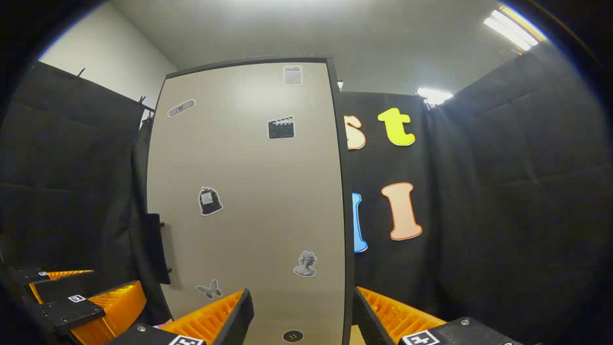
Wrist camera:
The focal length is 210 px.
<question>Give me the direct distance from the stickered cabinet at column 253, row 219 to the surface at column 189, row 212. Answer in centimeters.</question>
<answer>about 10.8 centimetres</answer>
<question>Need the closer of the surface at column 318, row 100 and the stickered cabinet at column 253, row 219 to the camera.</question>
<answer>the stickered cabinet at column 253, row 219</answer>
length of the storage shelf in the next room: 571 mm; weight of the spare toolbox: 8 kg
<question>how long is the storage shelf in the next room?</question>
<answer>the storage shelf in the next room is 571 mm long.</answer>
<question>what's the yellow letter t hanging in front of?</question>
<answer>the yellow t is in front of a black curtain.</answer>
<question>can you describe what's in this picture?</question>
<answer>a wide-angle view looks up at a tall pale panel dotted with stickers, with black curtains and big colourful letters behind it and orange and black gripper fingers along the bottom.</answer>
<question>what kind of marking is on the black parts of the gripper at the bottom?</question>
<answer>black and white square tags</answer>
